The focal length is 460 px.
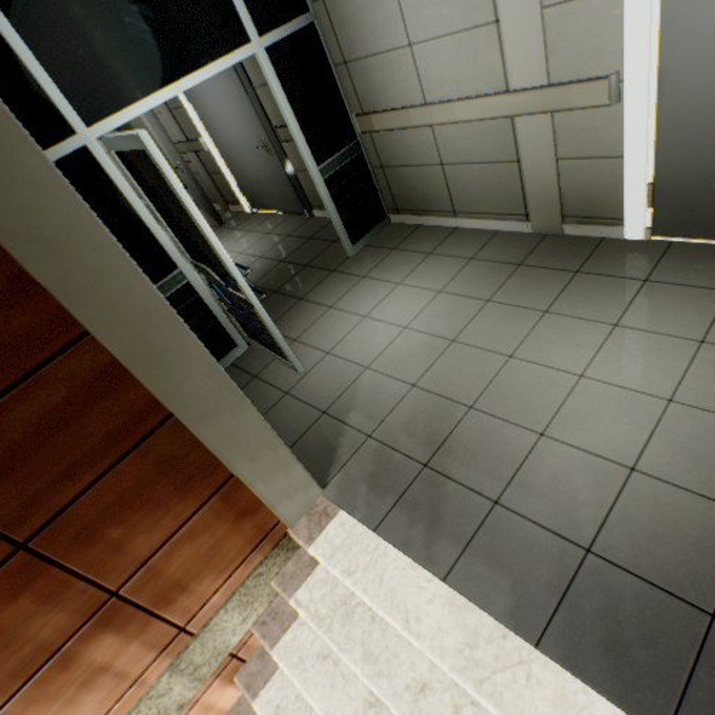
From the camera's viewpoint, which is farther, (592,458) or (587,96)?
(587,96)

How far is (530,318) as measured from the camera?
10.8ft

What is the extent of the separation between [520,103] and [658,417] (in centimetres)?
249

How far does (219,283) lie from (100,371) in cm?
161

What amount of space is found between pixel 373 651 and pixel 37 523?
1.61m

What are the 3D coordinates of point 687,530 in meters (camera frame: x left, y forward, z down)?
(-1.48, 1.90, 0.77)

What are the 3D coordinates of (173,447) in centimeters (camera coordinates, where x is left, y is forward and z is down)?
(85, 218, 42)

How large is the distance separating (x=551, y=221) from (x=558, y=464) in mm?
2397

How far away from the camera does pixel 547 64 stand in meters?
3.14

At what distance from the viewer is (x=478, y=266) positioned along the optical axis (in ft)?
13.3

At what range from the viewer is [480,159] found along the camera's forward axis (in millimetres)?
4015

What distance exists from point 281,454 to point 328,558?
25.2 inches

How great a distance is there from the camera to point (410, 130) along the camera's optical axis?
435 cm

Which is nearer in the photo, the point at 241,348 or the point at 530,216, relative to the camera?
the point at 530,216

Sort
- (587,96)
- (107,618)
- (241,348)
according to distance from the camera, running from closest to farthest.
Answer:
(107,618) < (587,96) < (241,348)

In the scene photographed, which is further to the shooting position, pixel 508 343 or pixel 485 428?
pixel 508 343

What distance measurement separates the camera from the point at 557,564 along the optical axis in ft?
6.63

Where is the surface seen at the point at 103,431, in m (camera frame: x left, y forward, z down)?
(1.04, 1.97, 0.31)

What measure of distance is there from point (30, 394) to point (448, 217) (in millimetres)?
3978

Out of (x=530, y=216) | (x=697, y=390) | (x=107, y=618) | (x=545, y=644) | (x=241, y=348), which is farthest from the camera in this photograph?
(x=241, y=348)

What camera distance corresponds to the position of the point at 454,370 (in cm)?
322

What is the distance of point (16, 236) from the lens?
1.62m

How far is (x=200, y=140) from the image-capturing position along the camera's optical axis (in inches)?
283
